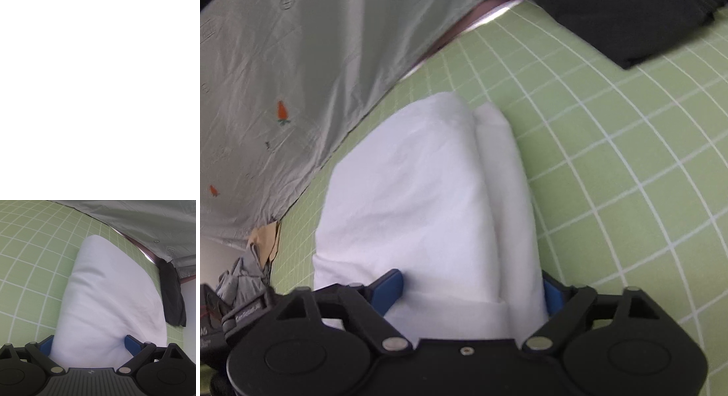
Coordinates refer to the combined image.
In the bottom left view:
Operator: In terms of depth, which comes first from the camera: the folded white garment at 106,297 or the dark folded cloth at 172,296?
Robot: folded white garment
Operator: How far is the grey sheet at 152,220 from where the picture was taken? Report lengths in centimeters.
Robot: 34.6
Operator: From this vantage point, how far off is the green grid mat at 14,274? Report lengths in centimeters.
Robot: 12.1
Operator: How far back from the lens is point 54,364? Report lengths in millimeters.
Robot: 60
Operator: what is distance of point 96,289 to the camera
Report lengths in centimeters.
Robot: 14.0
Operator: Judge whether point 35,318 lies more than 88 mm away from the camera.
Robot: yes
